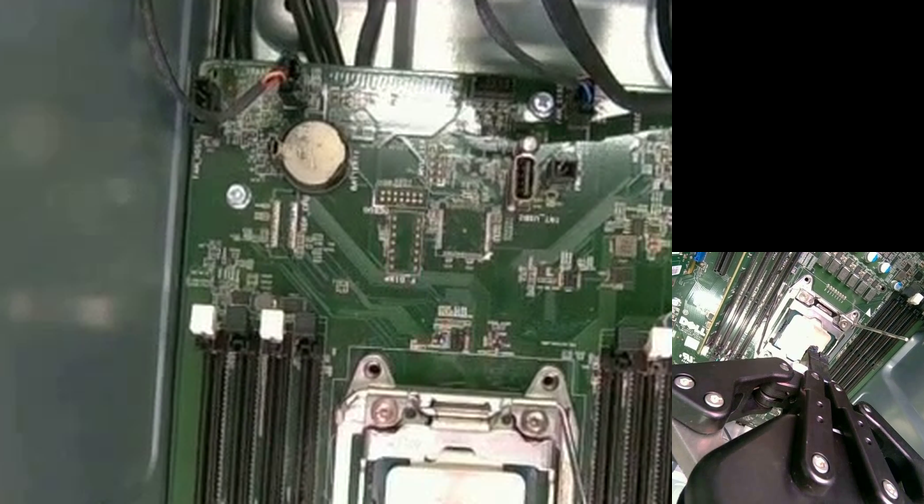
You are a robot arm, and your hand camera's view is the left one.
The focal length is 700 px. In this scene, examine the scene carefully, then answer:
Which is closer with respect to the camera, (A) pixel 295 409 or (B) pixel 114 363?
(B) pixel 114 363

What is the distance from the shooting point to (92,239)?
0.586ft

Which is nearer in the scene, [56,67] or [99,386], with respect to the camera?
[56,67]

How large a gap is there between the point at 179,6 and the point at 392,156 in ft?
0.26

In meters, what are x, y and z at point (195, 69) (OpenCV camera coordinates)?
(-0.044, -0.057, 0.237)

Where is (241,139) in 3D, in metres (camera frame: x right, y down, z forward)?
(-0.029, -0.035, 0.233)

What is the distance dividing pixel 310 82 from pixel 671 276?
0.13 metres

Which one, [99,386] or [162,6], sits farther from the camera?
[162,6]

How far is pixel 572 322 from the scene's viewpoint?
0.21 m

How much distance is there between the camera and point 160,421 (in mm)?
218

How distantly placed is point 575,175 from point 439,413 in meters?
0.08

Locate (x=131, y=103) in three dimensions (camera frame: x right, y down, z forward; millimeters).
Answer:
(-54, -39, 199)

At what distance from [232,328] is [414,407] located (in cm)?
6.0

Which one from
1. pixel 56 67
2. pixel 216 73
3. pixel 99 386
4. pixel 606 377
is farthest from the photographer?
pixel 216 73

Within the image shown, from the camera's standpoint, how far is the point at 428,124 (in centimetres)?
22.7

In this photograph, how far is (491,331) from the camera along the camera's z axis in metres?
0.22

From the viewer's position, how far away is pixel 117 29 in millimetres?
190

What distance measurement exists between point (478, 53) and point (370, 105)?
0.04m

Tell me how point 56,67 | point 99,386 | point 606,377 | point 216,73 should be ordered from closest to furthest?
point 56,67 < point 99,386 < point 606,377 < point 216,73

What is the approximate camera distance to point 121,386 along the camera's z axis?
7.68 inches

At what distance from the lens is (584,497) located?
0.20 metres

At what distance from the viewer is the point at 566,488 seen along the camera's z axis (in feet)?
0.67
